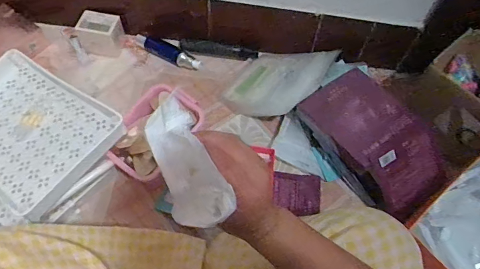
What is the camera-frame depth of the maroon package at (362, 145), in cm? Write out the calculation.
Edges: (324, 85), (427, 201)
True span across the view ≈ 27.4 cm
Span in the image = √((427 - 324)² + (201 - 85)²) = 155 px
Focal length ≈ 400 px
Depth = focal length × true span / span in the image = 400 × 27.4 / 155 = 70.7 cm
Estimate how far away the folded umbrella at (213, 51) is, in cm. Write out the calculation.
Edges: (179, 44), (258, 55)
True span across the view ≈ 17.2 cm
Span in the image = √((258 - 179)² + (55 - 44)²) = 80 px
Depth = focal length × true span / span in the image = 400 × 17.2 / 80 = 86.0 cm
